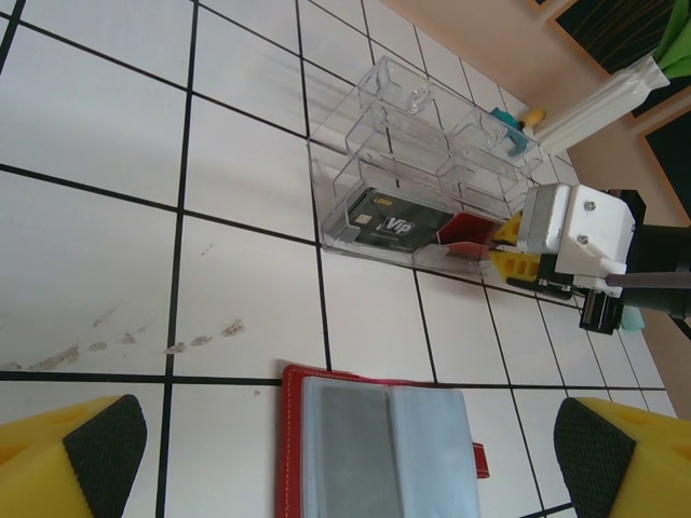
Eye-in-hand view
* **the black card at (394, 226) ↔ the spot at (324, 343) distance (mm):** 105
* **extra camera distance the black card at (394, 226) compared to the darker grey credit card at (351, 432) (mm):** 71
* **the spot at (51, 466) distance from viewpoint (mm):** 67
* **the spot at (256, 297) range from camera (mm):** 263
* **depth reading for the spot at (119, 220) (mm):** 230
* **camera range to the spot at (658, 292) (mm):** 265
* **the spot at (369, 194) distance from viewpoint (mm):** 290
